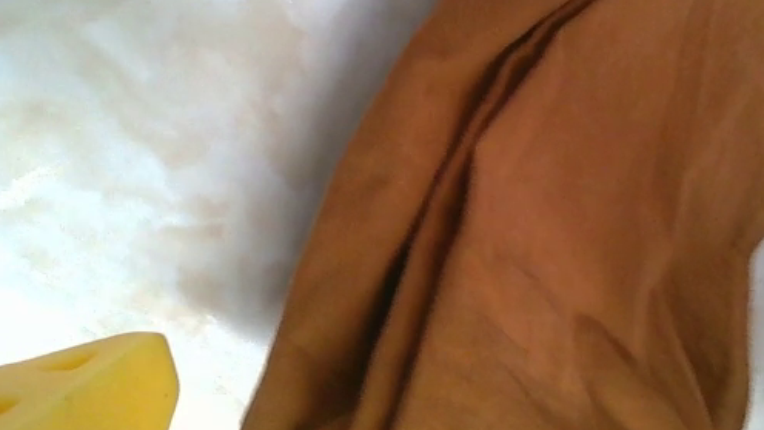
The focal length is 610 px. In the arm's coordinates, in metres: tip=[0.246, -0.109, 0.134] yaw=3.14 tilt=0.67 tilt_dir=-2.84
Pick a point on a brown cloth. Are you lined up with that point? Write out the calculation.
Brown cloth: pixel (512, 333)
Spot straight below the gripper: (242, 174)
Gap right in the picture ≈ 0.072 m
Gap up in the picture ≈ -0.060 m
Picture right, in the arm's axes = (cos(yaw), sin(yaw)) = (cos(3.14), sin(3.14)) = (-1.000, 0.002)
Picture up, in the arm's axes = (-sin(yaw), cos(yaw)) = (-0.002, -1.000)
Move = gap right · picture right + gap up · picture up = 0.072 · (-1.000, 0.002) + (-0.060) · (-0.002, -1.000) = (-0.072, 0.060) m
Target = tip + move = (0.246, -0.109) + (-0.072, 0.060) = (0.174, -0.049) m
Distance to move = √((-0.072)² + 0.060²) = 0.094 m
Lined up (within 0.02 m)? 0.094 ≥ 0.02, so no
